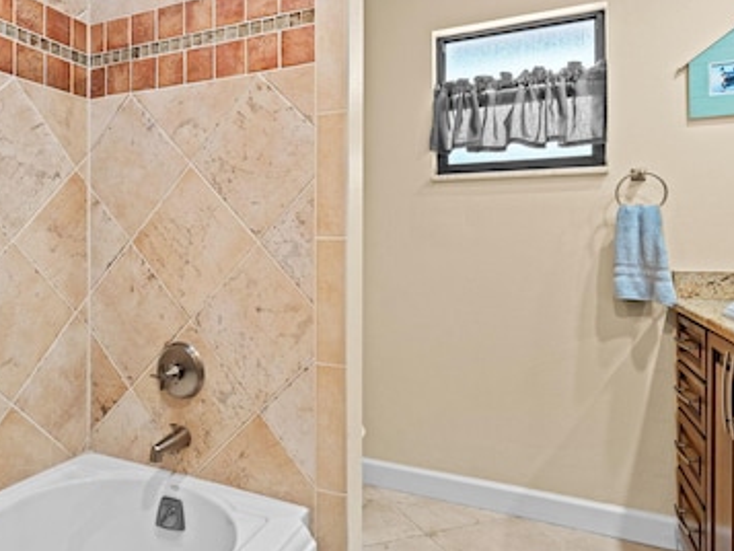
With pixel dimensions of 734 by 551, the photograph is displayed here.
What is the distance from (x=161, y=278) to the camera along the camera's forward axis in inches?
61.6

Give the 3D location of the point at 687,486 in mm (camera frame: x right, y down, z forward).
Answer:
(1106, 741, 2260)

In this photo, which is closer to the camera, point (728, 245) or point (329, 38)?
point (329, 38)

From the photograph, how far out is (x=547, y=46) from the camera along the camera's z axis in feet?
8.19

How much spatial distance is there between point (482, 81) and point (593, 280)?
99 cm

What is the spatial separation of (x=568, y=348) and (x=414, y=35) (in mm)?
1571

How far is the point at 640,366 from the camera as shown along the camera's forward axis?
2.45 metres

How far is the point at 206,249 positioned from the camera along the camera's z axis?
4.97ft

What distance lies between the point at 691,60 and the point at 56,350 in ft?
8.35

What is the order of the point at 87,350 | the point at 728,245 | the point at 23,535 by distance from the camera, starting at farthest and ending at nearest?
the point at 728,245 → the point at 87,350 → the point at 23,535

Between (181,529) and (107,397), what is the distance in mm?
489

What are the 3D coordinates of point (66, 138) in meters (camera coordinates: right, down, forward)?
(-0.94, -0.43, 1.52)

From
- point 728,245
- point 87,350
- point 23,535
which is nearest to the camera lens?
point 23,535

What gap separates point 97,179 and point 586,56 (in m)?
2.07

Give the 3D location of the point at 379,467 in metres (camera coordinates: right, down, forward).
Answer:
(0.03, 0.93, 2.78)

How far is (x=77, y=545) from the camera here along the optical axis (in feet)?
4.66

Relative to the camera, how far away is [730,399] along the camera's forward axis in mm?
1741

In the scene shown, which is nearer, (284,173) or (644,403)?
(284,173)

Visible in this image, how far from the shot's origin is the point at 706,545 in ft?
6.66

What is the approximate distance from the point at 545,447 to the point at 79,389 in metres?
1.94

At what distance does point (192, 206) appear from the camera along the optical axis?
1515 mm

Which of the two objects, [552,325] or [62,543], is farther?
[552,325]

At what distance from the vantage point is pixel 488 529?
8.14 feet
